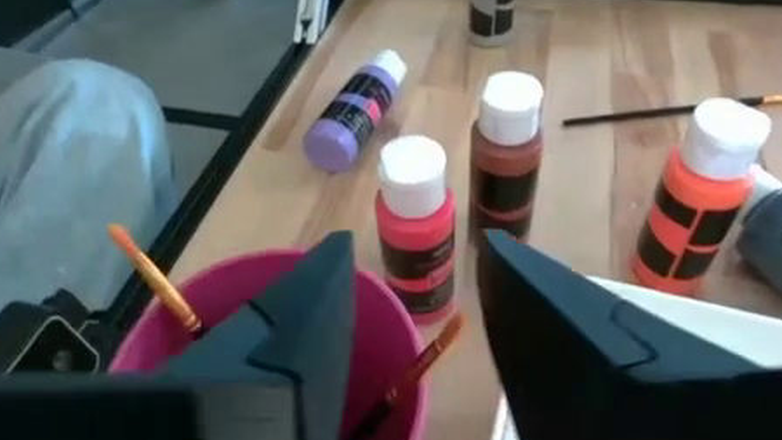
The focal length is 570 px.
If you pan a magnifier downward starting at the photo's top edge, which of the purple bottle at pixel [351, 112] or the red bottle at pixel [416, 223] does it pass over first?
the purple bottle
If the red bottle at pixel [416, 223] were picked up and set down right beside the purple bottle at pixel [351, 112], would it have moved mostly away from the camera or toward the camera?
away from the camera
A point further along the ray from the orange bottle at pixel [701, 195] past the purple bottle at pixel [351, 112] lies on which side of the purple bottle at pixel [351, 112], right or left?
left
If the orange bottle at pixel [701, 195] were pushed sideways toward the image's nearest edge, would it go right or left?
right
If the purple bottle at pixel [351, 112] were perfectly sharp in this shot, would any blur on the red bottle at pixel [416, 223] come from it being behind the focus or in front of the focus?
in front of the focus
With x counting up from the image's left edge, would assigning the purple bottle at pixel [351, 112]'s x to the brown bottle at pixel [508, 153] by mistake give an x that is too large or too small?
too small
